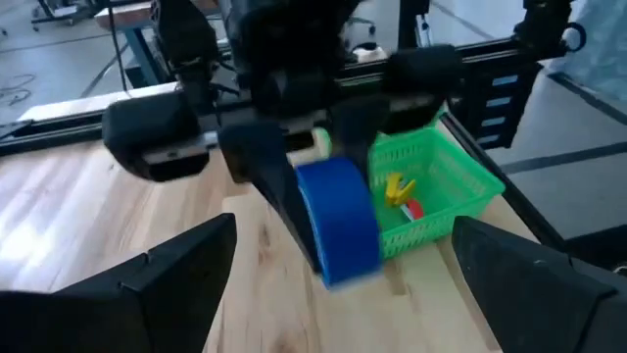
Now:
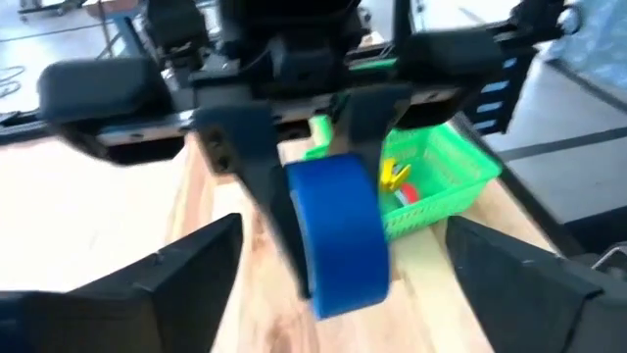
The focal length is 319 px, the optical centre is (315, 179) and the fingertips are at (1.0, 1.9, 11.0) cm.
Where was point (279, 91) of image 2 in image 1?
[285, 110]
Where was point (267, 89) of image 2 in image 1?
[275, 109]
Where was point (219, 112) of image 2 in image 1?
[238, 130]
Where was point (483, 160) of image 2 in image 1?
[486, 174]
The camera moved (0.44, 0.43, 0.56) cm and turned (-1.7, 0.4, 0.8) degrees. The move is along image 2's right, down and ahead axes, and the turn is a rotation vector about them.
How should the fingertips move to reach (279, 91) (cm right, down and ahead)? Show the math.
Match in image 1: (285, 110)
Lens distortion: small
With the camera's turn undone = (285, 110) rotated by (1.7, -0.4, -0.8) degrees = (282, 100)
Parallax in y = 100 - 91 = 9 px, too small to triangulate
Depth by eye ~ 14.1 cm
Right of the camera = (x - centre x) * depth / focal length = (279 - 315) * 14.1 / 319 = -1.6 cm
Down from the camera = (y - centre y) * depth / focal length = (91 - 179) * 14.1 / 319 = -3.9 cm
From the fingertips = (right, down, depth) - fingertips = (-1.6, -3.9, 14.1) - (1.0, 1.9, 11.0) = (-2.6, -5.8, 3.1) cm
Would closing now pinch that exact spot? no
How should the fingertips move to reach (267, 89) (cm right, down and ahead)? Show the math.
Match in image 1: (275, 109)
Lens distortion: small, but the parallax is too slight for a reliable depth
Depth by eye ~ 13.8 cm
Right of the camera = (x - centre x) * depth / focal length = (267 - 315) * 13.8 / 319 = -2.1 cm
Down from the camera = (y - centre y) * depth / focal length = (89 - 179) * 13.8 / 319 = -3.9 cm
From the fingertips = (right, down, depth) - fingertips = (-2.1, -3.9, 13.8) - (1.0, 1.9, 11.0) = (-3.1, -5.8, 2.8) cm
Would closing now pinch that exact spot? no
